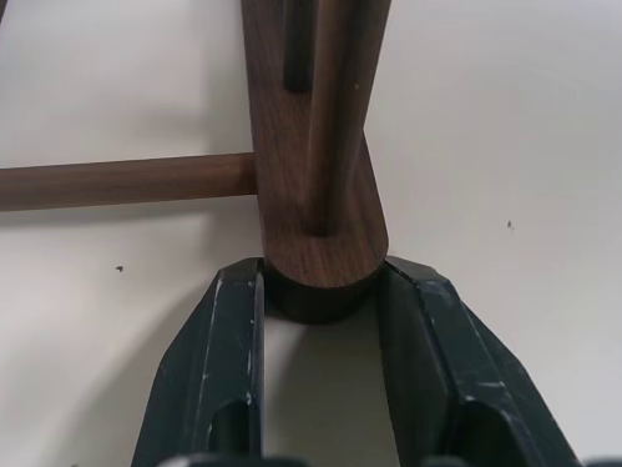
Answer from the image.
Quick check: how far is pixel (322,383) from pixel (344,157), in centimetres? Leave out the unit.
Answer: 4.8
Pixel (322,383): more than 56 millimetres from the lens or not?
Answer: yes
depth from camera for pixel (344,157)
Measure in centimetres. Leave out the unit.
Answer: 7.8
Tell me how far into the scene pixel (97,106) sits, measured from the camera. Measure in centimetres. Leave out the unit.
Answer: 13.4
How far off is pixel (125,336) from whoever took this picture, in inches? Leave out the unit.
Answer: 4.0
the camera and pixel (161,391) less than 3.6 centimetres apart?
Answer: no
